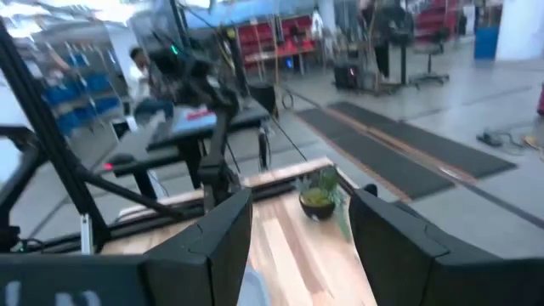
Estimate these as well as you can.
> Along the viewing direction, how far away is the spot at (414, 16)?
approx. 16.3 feet
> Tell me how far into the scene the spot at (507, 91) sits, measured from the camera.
approx. 13.0 feet
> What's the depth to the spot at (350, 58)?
approx. 17.5 feet
